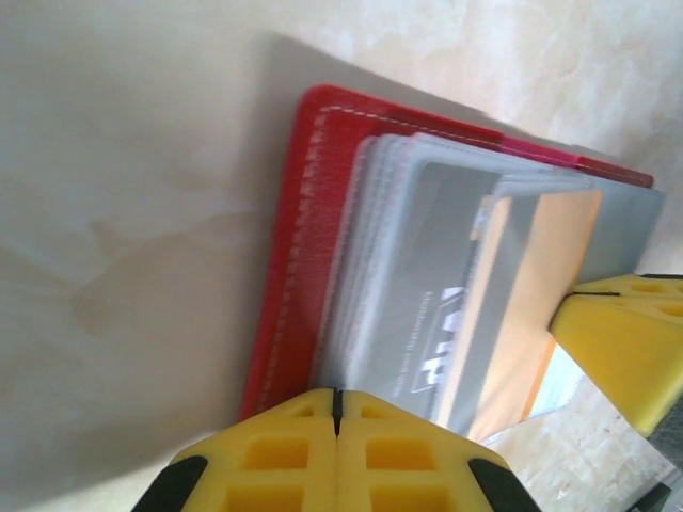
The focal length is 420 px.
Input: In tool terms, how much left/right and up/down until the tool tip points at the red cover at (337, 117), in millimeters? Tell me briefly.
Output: That's 0 millimetres left and 62 millimetres up.
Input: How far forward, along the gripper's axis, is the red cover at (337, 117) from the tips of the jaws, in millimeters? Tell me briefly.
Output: Looks like 8 millimetres.
